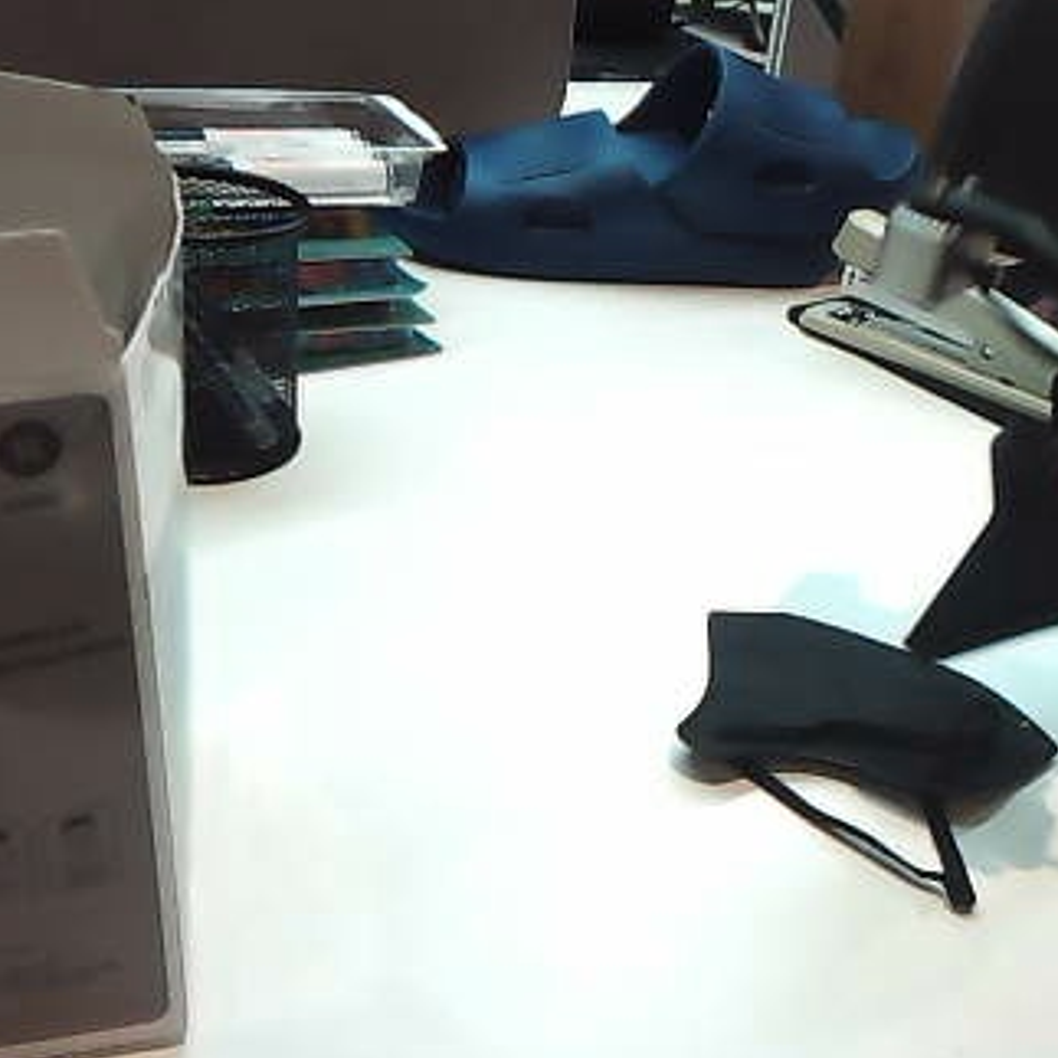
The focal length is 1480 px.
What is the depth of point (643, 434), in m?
0.668
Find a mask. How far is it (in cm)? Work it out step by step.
Pixel: (859, 712)
Endpoints: (710, 656), (983, 806)
Span in pixels = sqrt((983 - 710)**2 + (806 - 656)**2) = 311 px
Actual span ~ 10.5 cm
Depth = focal length * actual span / span in pixels = 1480 * 10.5 / 311 = 50.0 cm
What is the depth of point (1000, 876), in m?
0.440
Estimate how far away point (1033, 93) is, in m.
0.971
